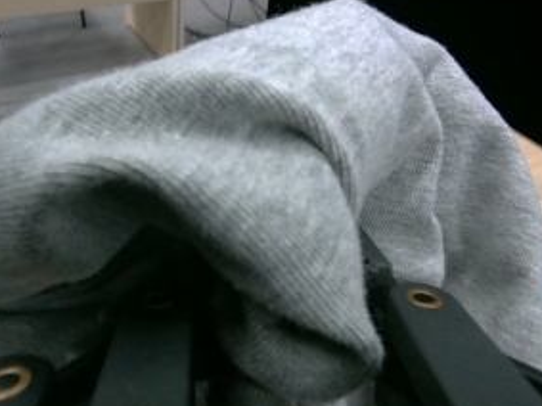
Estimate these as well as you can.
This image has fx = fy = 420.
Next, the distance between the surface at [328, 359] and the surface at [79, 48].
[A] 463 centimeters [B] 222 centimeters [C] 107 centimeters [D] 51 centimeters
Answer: [B] 222 centimeters
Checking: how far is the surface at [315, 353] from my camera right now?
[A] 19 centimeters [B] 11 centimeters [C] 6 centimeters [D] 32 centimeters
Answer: [C] 6 centimeters
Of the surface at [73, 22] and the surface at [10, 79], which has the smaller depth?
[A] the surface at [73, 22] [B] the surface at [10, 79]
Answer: [B] the surface at [10, 79]
